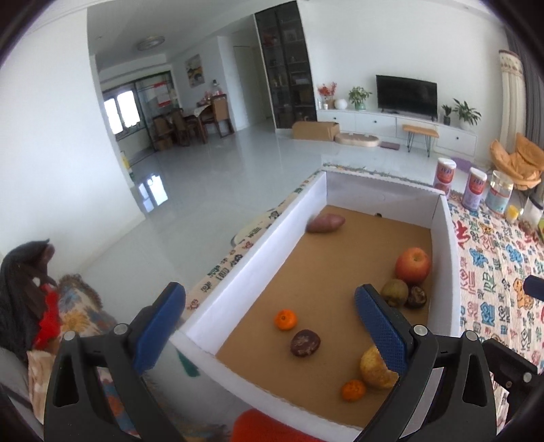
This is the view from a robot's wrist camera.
### Estimate the camera's range to the white-walled box @ column 238, row 272.
Options: 171 mm | 268 mm
268 mm

### Need the closer of the spot at pixel column 258, row 296 and the spot at pixel column 220, row 363 to the camera.
Options: the spot at pixel column 220, row 363 | the spot at pixel column 258, row 296
the spot at pixel column 220, row 363

### How far is the spot at pixel column 282, row 246 from me, looking through this camera?
Options: 368 mm | 1325 mm | 698 mm
368 mm

### Quick sanity check: the spot at pixel column 300, row 287 more than 700 mm out from the camera?
Options: Yes | No
No

